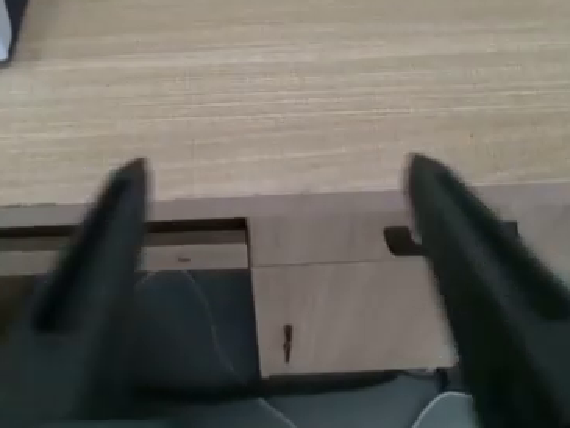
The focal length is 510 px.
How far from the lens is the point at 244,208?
0.314m

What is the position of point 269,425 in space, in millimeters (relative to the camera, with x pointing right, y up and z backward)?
(-29, -361, -881)

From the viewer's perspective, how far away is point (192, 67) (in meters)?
0.360

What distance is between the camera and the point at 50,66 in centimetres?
35.9

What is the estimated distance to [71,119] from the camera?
1.089 ft

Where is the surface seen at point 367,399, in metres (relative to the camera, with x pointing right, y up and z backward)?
(0.140, -0.320, -0.910)

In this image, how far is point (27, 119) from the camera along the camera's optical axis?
0.331 meters

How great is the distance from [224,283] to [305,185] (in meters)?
0.733

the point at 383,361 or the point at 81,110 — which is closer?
the point at 81,110

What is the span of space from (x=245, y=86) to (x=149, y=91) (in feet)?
0.223

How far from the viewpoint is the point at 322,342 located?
2.035 feet

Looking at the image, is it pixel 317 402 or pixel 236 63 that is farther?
pixel 317 402

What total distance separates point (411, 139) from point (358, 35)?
10.4 centimetres

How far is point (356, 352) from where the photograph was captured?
660 millimetres

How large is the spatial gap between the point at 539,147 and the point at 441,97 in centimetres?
6.7

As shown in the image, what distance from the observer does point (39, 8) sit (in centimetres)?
39.4

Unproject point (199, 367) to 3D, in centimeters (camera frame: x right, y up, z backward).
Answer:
(-15.9, -28.0, -92.6)

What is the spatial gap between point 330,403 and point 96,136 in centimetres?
72.2

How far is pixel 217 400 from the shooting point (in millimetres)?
899

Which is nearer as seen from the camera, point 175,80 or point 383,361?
point 175,80

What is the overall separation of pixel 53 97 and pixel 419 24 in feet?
0.899
